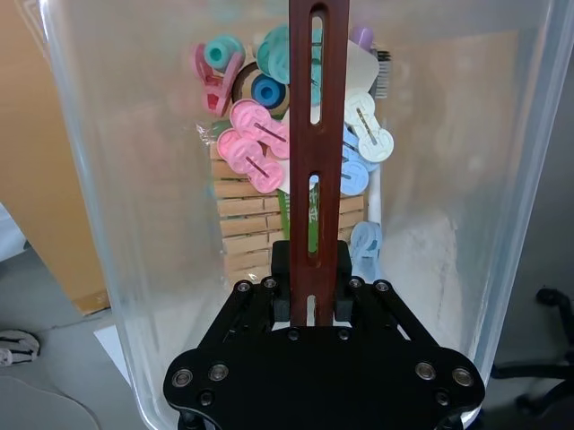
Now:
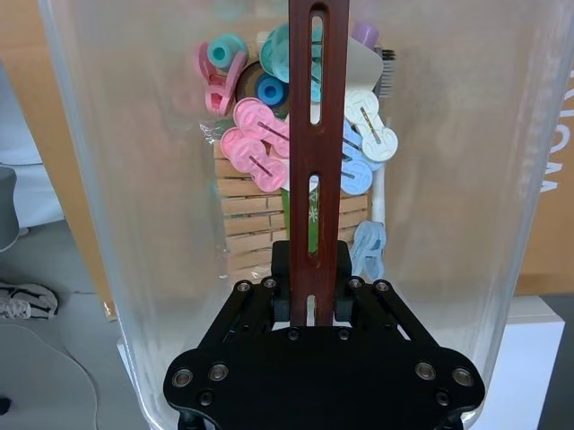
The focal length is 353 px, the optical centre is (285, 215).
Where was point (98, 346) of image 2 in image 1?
[89, 376]
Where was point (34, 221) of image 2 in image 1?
out of view
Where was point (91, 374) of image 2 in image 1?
[88, 406]
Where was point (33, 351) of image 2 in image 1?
[23, 399]
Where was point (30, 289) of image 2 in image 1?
[8, 336]
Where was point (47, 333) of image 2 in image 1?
[35, 377]
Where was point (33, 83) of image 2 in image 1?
out of view
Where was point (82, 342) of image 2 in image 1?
[72, 377]
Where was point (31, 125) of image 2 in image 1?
out of view
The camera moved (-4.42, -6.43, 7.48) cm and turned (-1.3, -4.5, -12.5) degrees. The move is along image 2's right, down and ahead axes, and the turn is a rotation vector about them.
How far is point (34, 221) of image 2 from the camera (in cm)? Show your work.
In image 1: out of view, so can't triangulate
Estimated depth ~ 68.7 cm
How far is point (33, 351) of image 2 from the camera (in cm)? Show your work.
In image 1: (23, 399)
Lens distortion: small
Without the rotation = (23, 399) rotated by (1.3, 4.5, 12.5) degrees = (36, 325)
Disparity in y = 325 - 351 = -26 px
Pixels from centre = 325 - 215 = 110 px
Depth = (focal length * move down - pixels from centre * move ahead) / disparity = (353 * (-6.43) - 110 * 7.48) / (-26) = (-2269.79 - 822.8) / (-26) = -3092.59 / (-26) = 118.9 cm
